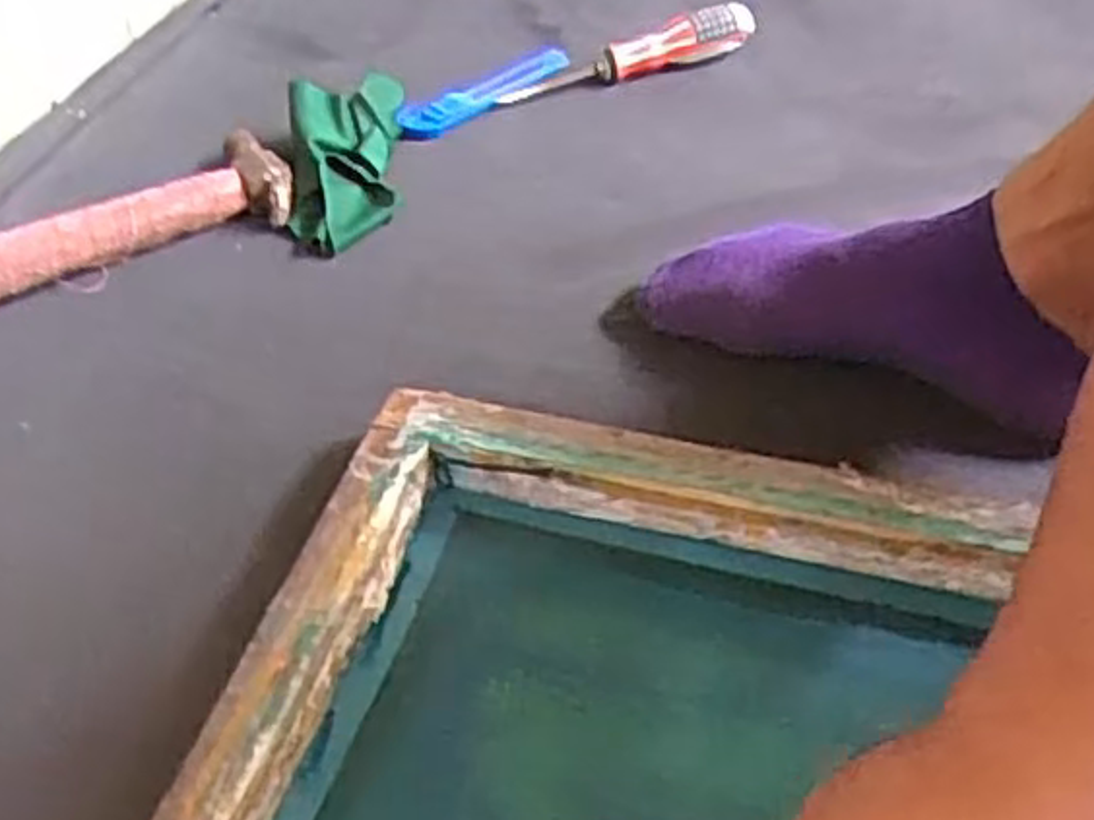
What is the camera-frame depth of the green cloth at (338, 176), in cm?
74.9
